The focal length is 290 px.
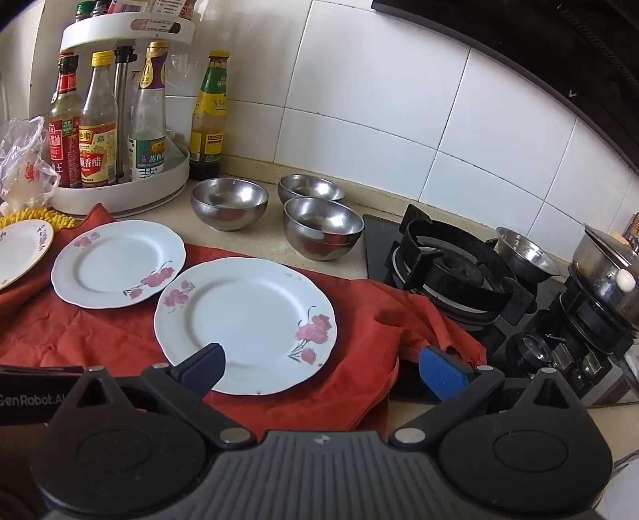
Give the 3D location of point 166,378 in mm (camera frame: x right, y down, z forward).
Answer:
(-47, 31, 78)

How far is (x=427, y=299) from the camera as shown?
0.351m

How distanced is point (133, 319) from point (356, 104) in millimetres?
533

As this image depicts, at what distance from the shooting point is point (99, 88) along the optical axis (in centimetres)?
26.3

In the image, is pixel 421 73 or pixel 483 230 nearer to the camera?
pixel 421 73

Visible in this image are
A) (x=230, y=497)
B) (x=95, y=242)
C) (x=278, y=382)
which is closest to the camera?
(x=230, y=497)

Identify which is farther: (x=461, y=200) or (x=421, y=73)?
(x=461, y=200)

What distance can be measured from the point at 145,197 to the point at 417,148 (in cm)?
52.2

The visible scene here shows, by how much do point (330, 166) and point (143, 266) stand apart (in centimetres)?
43.3

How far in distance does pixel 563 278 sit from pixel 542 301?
23.8 cm

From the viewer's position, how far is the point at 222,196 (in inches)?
17.06

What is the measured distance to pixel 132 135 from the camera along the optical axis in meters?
0.342

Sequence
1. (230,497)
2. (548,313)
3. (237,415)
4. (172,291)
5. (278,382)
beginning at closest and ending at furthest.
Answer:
(230,497) → (237,415) → (278,382) → (172,291) → (548,313)

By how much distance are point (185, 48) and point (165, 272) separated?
52.5 cm

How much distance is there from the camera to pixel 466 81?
45.8 cm

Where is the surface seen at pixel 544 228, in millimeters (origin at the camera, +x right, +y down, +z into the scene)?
(589, -124, 611)

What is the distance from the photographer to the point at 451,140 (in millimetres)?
535

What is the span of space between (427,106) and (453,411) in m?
0.605

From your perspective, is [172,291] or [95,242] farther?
[95,242]

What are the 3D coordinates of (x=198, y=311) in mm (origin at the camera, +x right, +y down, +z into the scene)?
(-122, 35, 277)

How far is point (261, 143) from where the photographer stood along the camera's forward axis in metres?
0.580

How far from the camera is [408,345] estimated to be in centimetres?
28.2

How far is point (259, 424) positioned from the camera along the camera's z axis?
201 millimetres
